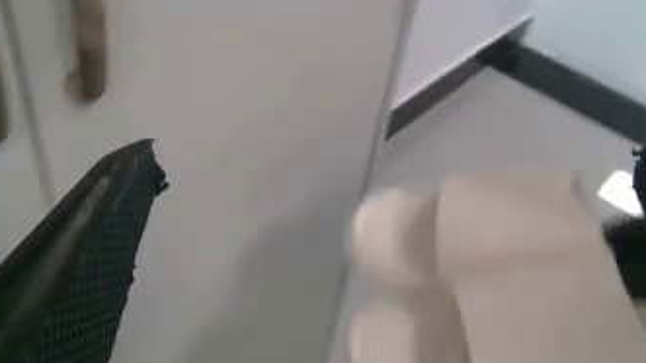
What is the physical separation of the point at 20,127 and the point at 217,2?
0.109m

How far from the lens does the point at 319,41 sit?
1.320 ft

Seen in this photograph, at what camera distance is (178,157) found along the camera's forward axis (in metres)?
0.348

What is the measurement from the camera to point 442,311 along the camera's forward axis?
28.9 centimetres

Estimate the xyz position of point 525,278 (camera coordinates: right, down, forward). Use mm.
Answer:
(93, 44, 287)

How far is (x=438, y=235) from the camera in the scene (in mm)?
314

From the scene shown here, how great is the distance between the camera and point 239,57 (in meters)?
0.346

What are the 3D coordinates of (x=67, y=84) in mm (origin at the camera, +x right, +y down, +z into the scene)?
(-103, -39, 261)

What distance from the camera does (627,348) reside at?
26.3cm

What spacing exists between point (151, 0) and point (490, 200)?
19.0 cm

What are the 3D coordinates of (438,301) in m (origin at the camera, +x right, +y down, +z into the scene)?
(0.053, 0.056, 0.293)

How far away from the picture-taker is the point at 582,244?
11.81 inches

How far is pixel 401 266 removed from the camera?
317mm

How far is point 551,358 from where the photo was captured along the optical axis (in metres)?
0.261
